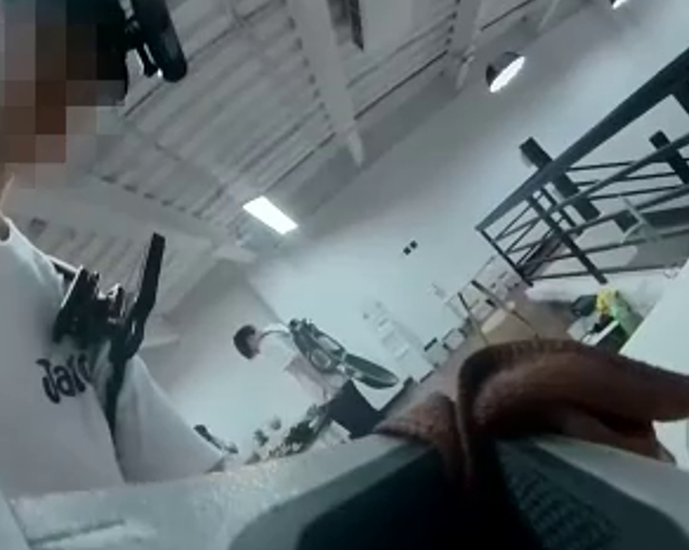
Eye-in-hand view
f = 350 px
I'm trying to figure out if the point at column 284, row 411 or the point at column 388, row 90 is closer to the camera. Which?
The point at column 388, row 90
I'm trying to figure out if the point at column 451, row 8 or the point at column 383, row 246 is closer to the camera. Which?
The point at column 451, row 8
I'm trying to figure out if the point at column 510, row 105 or the point at column 456, row 38 is closer to the camera. Which?
The point at column 456, row 38
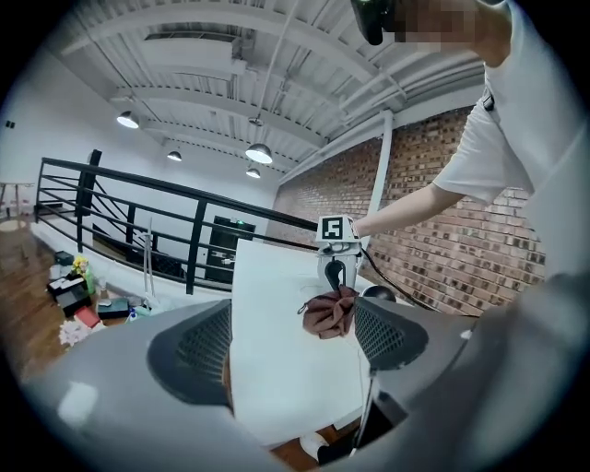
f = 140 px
I'm trying to figure out if the point at column 278, row 231 or the point at column 279, row 109 is closer to the camera. Which?
The point at column 279, row 109
I'm trying to figure out if the point at column 264, row 130 or the point at column 288, row 222 is closer to the camera. Which?
The point at column 288, row 222
I'm trying to figure out if the point at column 196, row 146 or the point at column 254, row 354 is closer to the camera. Which?
The point at column 254, row 354
